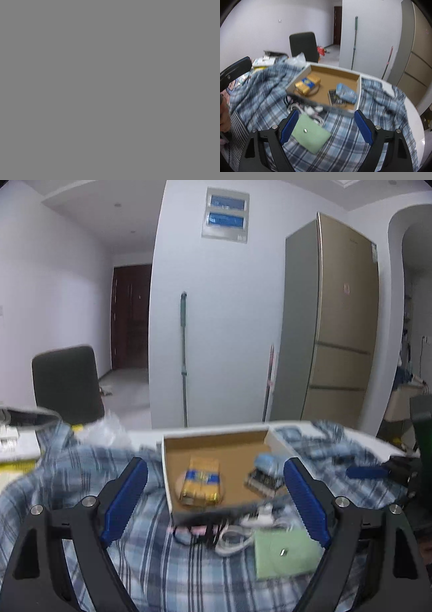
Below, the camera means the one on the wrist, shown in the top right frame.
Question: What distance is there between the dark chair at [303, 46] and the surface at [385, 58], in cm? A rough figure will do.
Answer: 123 cm

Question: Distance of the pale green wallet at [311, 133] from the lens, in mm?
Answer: Approximately 178 mm.

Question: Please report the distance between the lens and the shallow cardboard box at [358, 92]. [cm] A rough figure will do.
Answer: Estimated at 26 cm.

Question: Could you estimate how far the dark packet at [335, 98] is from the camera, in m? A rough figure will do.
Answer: It's 0.25 m away.

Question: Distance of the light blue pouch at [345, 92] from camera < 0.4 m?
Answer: Yes.

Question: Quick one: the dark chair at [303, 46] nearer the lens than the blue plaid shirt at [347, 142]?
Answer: No.

